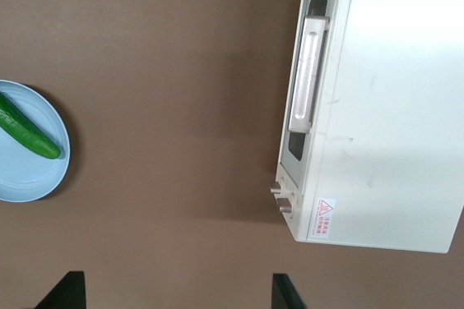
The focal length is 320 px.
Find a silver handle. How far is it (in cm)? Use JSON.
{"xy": [314, 25], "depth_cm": 35.5}
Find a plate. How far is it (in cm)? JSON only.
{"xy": [7, 172], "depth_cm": 60.4}
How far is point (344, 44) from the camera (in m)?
0.344
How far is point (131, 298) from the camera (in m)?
0.689
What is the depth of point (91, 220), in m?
0.635
